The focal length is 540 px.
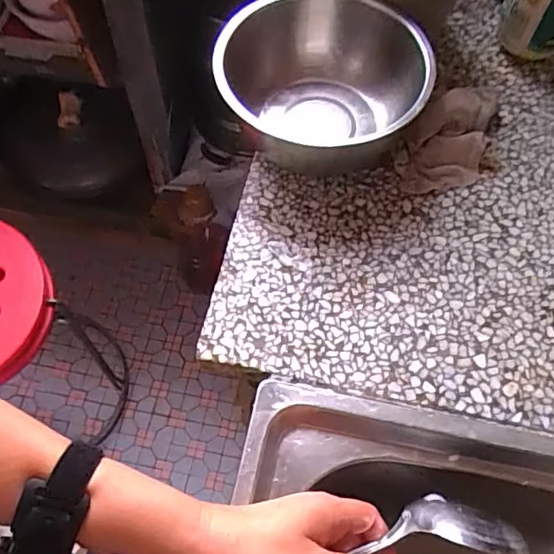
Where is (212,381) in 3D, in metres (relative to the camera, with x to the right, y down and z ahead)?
(-0.151, 0.247, 1.250)

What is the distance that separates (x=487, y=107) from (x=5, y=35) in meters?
1.003

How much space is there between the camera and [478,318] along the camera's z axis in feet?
1.517

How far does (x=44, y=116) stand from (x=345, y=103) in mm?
1019

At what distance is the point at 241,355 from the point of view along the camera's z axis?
17.67 inches

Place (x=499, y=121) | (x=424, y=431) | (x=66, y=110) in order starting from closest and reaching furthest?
(x=424, y=431) → (x=499, y=121) → (x=66, y=110)

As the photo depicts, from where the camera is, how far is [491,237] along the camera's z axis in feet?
1.652

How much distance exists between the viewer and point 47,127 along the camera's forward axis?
4.502ft

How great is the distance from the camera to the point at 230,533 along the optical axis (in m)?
0.307

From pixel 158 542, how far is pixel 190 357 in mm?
1000

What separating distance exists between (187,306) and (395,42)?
0.928 m

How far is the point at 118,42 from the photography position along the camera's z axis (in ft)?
3.724

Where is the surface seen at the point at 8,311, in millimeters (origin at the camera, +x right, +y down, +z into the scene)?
(-427, 57, 867)

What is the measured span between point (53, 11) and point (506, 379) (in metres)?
1.046

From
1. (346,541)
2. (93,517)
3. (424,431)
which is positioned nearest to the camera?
(93,517)

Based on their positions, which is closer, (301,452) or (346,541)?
(346,541)

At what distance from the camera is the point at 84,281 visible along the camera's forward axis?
1388 mm

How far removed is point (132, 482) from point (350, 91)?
0.436 metres

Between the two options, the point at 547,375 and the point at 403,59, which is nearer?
the point at 547,375

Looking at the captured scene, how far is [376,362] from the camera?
445 mm

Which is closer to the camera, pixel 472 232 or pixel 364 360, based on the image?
pixel 364 360

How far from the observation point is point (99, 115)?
1.322 m

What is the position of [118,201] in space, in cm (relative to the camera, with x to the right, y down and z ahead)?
(-38.9, -17.7, 136.8)
